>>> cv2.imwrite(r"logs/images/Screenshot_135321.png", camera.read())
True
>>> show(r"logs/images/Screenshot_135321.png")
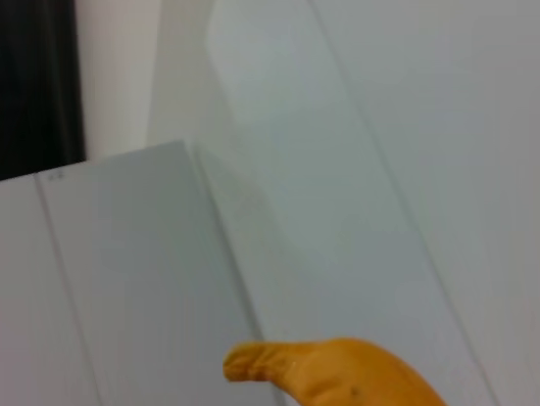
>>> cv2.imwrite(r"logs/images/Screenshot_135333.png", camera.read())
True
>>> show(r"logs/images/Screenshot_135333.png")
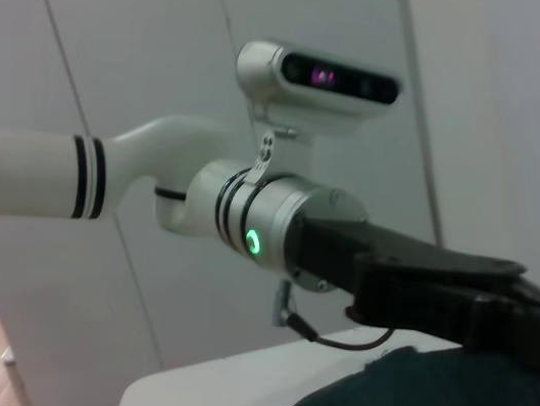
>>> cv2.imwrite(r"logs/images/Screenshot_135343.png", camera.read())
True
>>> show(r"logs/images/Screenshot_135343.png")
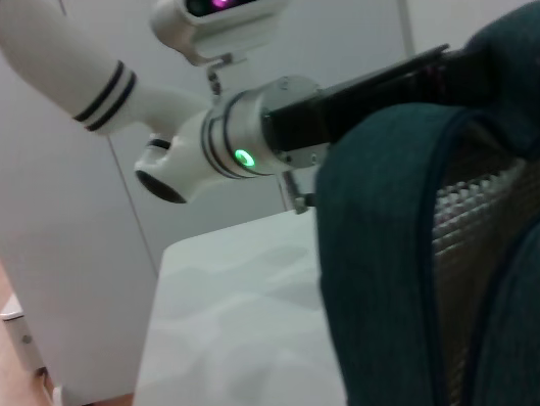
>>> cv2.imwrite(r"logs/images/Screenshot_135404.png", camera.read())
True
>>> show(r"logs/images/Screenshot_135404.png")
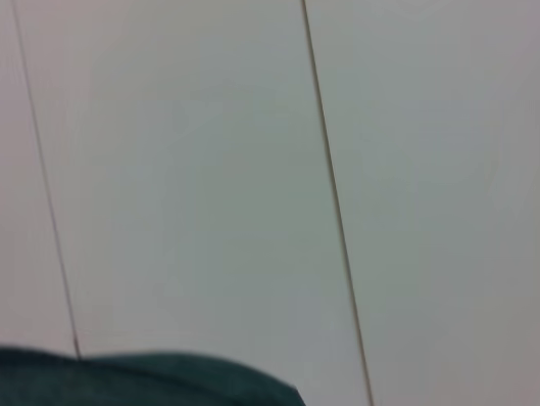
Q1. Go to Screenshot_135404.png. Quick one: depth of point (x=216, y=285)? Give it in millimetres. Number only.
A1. 579

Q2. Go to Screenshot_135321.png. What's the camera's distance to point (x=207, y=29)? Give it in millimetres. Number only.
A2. 1125

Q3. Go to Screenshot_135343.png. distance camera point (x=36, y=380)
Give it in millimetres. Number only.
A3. 2083

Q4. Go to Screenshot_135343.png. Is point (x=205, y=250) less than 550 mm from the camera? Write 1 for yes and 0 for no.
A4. 0

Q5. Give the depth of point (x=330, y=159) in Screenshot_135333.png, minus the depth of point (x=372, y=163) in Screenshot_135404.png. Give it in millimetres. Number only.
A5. 873

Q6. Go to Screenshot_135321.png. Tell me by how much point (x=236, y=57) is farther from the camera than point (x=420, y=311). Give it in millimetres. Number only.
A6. 318

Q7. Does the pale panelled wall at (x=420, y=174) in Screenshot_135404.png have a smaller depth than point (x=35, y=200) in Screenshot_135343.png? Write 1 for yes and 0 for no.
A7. 1

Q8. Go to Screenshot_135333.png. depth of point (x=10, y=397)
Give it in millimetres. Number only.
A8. 2295

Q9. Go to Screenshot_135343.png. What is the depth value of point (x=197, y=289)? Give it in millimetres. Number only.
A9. 599

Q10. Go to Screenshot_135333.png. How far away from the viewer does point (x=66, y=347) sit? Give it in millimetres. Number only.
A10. 1555

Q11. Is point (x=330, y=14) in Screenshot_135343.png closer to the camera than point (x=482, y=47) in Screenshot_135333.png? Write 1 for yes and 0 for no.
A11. 0

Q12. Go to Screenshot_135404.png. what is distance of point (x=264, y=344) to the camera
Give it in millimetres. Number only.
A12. 554

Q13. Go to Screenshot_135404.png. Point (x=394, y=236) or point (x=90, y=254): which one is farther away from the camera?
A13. point (x=90, y=254)

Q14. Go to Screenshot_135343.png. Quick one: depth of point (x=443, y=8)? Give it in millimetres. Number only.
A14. 1148

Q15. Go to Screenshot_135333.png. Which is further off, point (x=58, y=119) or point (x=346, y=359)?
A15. point (x=58, y=119)

